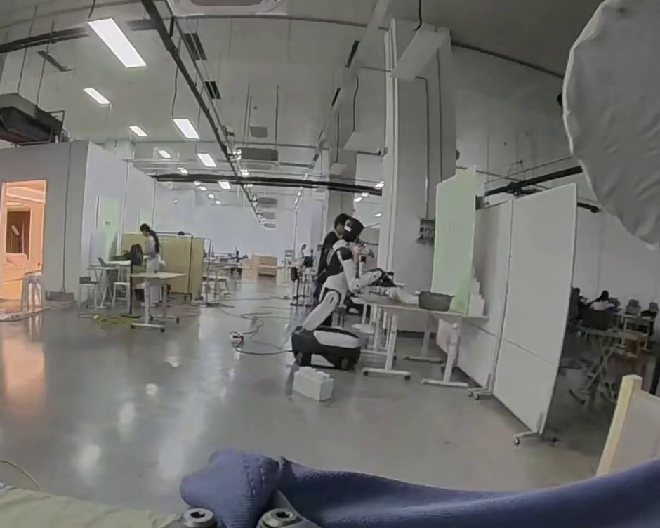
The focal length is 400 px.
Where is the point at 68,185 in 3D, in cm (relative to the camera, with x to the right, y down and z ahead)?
(-442.7, -151.3, 585.5)

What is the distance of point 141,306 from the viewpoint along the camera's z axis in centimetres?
573.2

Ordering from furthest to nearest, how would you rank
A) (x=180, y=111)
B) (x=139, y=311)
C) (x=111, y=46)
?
(x=180, y=111) > (x=139, y=311) > (x=111, y=46)

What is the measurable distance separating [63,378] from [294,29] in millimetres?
6434

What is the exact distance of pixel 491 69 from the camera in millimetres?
6777

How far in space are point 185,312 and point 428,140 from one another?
15.556ft

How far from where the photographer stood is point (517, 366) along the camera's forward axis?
299.9 centimetres

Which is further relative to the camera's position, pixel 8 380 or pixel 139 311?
pixel 139 311

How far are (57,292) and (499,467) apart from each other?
6790 mm

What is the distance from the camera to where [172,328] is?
5.093 metres

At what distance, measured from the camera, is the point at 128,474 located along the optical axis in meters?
1.559

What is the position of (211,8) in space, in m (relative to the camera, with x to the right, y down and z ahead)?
(-0.880, -2.246, 2.942)

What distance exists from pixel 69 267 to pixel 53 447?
5186mm

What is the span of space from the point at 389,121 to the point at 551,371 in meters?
4.985

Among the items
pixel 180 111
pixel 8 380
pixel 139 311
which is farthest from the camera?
pixel 180 111

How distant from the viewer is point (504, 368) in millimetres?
3210

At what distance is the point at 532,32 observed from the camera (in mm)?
5478

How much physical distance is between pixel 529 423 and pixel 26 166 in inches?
319.91

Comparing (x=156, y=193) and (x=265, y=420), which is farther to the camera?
(x=156, y=193)

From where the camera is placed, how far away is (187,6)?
286.7cm

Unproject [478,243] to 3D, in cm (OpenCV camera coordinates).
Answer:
(156.9, -24.3, 409.8)

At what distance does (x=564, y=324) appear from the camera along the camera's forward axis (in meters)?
2.443

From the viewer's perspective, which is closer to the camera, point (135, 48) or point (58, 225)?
point (135, 48)
